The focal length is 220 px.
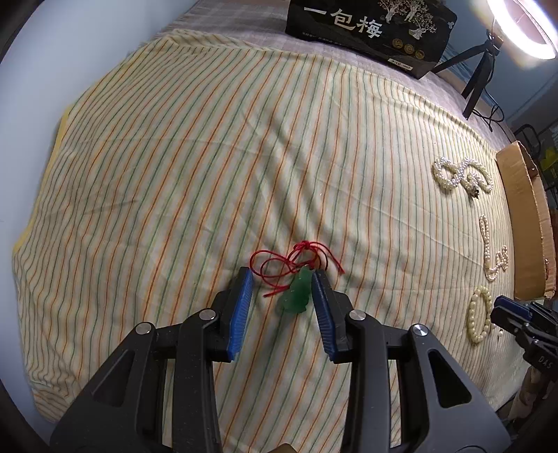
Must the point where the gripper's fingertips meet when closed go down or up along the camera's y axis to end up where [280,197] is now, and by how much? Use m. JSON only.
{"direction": "up", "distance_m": 0.049}

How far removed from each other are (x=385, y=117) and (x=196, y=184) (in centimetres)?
18.7

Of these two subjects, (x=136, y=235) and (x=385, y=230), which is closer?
(x=136, y=235)

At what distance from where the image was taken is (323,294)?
3.67 inches

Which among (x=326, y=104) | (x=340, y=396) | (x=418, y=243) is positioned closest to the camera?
(x=340, y=396)

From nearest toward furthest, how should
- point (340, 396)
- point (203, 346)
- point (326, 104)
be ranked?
point (203, 346) < point (340, 396) < point (326, 104)

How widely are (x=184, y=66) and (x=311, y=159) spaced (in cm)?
16.5

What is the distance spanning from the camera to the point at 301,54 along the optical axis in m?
0.190

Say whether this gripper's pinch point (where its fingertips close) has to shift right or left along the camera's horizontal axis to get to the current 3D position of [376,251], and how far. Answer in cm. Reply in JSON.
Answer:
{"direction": "right", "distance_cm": 6.8}

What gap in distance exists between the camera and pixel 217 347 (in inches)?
2.56

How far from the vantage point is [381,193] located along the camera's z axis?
153 mm

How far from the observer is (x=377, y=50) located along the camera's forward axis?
0.700 ft

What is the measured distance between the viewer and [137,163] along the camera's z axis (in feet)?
0.421

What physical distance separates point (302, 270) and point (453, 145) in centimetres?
25.4

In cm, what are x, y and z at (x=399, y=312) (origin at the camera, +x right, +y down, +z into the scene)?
(8.8, 6.7, 12.9)

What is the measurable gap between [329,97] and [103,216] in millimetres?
214

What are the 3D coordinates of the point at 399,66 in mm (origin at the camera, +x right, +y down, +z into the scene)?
(185, -237, 229)

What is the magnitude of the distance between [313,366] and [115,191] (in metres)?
0.180

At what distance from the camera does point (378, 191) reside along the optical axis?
6.00 inches

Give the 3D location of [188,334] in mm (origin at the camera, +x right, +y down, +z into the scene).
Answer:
(-33, 42, 65)

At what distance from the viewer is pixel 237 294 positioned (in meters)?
0.093

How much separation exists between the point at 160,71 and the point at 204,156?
131 mm

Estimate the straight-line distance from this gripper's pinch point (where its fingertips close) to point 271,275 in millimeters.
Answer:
8

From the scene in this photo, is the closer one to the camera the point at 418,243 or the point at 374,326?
the point at 374,326

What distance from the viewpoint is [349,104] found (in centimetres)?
17.7

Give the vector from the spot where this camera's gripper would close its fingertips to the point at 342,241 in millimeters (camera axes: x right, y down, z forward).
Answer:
(41, -21, 5)

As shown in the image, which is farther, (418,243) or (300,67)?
(300,67)
